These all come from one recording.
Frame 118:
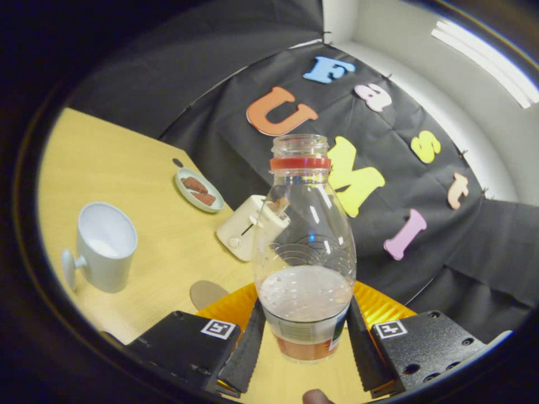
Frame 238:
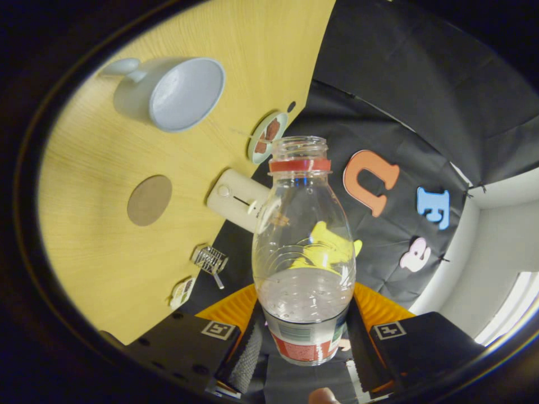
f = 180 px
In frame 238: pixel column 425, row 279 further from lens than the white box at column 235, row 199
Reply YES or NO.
YES
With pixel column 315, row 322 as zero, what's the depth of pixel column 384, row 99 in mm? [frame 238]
About 633mm further away.
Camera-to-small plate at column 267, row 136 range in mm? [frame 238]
The small plate at column 267, row 136 sits about 575mm away.
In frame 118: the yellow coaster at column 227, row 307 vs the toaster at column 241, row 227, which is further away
The farther one is the toaster.
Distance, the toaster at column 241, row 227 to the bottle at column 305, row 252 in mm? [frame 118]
Best guess: 399mm.
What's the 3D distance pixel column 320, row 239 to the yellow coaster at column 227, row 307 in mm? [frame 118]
approx 77mm
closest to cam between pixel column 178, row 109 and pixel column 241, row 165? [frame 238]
Pixel column 178, row 109 is the nearer one.
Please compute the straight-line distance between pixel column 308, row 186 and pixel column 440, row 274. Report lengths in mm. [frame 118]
Roughly 1214mm in a straight line.
